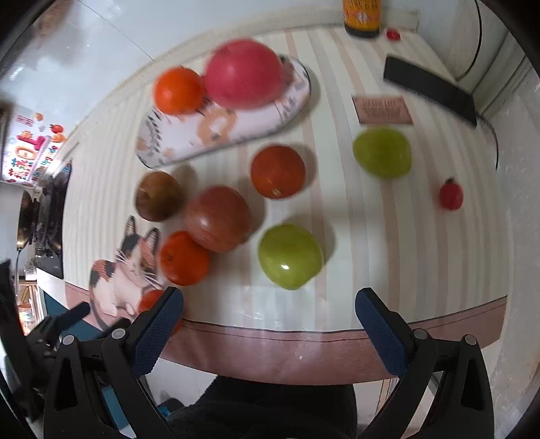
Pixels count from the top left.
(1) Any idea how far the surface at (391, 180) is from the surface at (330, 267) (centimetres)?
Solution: 11.4
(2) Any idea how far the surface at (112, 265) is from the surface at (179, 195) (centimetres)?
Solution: 21.2
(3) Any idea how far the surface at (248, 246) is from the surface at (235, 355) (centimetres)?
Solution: 13.6
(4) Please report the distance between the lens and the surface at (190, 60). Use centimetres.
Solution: 30.3
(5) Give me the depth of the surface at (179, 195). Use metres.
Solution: 0.242
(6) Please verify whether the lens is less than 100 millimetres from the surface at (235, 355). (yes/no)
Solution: No.
